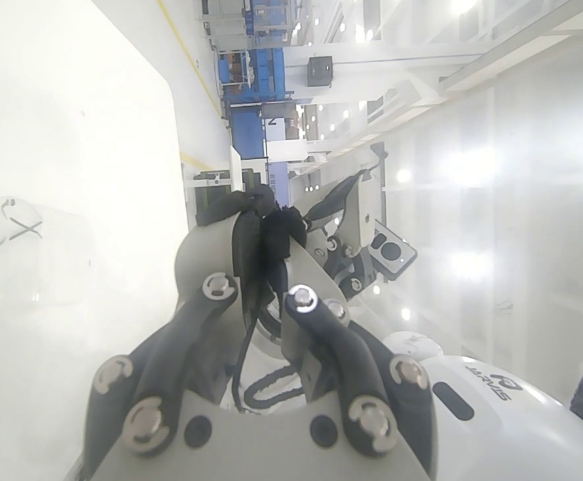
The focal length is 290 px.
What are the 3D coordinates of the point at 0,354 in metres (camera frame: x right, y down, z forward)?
(-0.257, 0.099, 0.244)

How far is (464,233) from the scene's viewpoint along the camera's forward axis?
4.861 metres

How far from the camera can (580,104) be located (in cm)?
332.9

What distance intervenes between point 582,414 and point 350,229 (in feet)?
1.610

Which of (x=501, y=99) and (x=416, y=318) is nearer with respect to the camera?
(x=501, y=99)

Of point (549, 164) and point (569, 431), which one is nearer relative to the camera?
point (569, 431)

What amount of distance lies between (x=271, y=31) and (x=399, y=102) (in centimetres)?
247.0

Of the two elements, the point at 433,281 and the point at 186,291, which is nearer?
the point at 186,291

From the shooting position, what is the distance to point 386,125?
574.5cm

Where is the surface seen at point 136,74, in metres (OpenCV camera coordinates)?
(-0.314, -0.336, 0.545)

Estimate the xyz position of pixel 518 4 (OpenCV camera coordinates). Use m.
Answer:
(2.634, -2.782, 3.491)

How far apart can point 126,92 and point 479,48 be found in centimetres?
526.2

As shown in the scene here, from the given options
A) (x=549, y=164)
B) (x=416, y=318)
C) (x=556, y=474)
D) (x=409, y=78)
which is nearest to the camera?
(x=556, y=474)

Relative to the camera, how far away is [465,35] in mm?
4185

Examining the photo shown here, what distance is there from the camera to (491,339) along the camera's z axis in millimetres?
4691

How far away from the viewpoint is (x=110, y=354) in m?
0.416

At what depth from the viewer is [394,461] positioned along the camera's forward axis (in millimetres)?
62

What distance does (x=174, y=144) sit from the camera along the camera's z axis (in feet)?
2.516

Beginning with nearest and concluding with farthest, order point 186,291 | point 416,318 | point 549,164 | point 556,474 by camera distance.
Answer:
point 186,291, point 556,474, point 549,164, point 416,318

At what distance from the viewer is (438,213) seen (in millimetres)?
5241

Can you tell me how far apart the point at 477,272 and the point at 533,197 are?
1324mm

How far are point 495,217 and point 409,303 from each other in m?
2.323

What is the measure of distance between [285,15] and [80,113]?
210.69 inches
